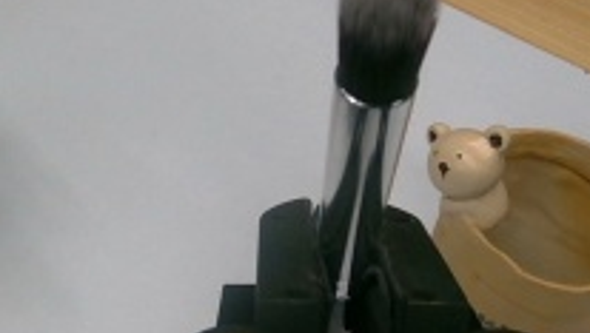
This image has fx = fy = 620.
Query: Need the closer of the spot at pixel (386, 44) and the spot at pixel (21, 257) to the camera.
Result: That would be the spot at pixel (386, 44).
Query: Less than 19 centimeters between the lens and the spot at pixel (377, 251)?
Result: yes
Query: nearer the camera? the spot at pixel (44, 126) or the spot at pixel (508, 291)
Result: The spot at pixel (508, 291) is nearer.
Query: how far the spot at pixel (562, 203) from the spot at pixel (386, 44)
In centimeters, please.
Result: Around 23.3 centimeters, point to point.
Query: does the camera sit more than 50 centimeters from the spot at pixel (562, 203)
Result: no
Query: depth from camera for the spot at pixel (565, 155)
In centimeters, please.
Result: That's 25.5 centimeters.
